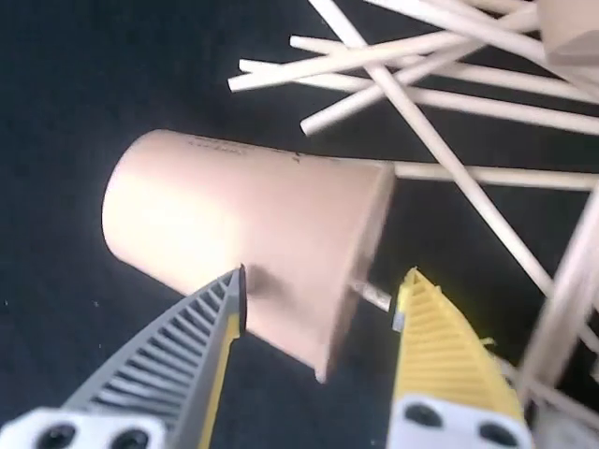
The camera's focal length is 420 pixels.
Operator: Find the distance between the wooden chopsticks at (496, 174) and the camera. A rough figure will do. Tell me briefly.
Robot: Estimated at 6 in.
Operator: I want to know how far the black table at (75, 84) is from the camera. A rough figure will do. Tell me briefly.
Robot: 8 in.
Operator: How far does the camera sit from the surface at (212, 64)? A rough figure will do. Tell me briefly.
Robot: The surface at (212, 64) sits about 7 in away.
Operator: Distance of the plain cup at (234, 224) from the lens? A rough figure will do. Tell me briefly.
Robot: Somewhere near 6 in.
